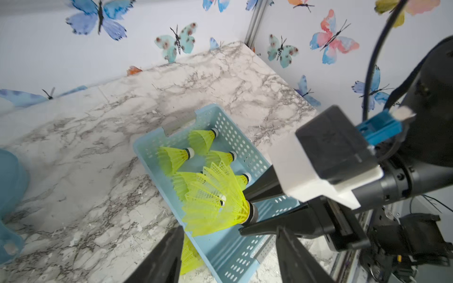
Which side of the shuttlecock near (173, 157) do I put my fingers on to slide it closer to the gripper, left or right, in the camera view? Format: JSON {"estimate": "left"}
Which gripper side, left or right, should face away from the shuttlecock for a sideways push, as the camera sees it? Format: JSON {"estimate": "right"}
